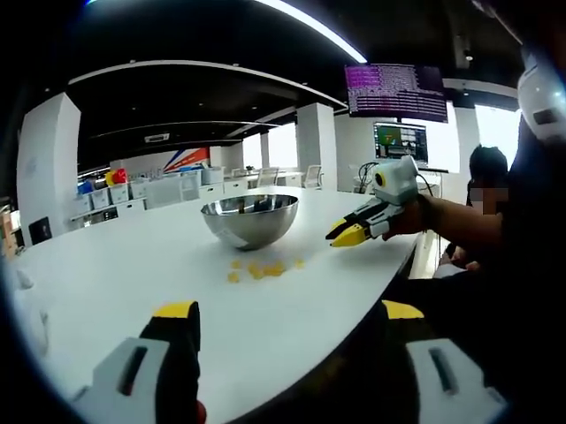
Looking through the camera, the spot at column 225, row 210 is about 40.8 centimeters away.
The spot at column 410, row 124 sits 83.9 centimeters from the camera.
Between the spot at column 191, row 308 and the spot at column 141, row 193, the distance is 255.4 centimeters.
The spot at column 346, row 77 sits 85.1 centimeters from the camera.
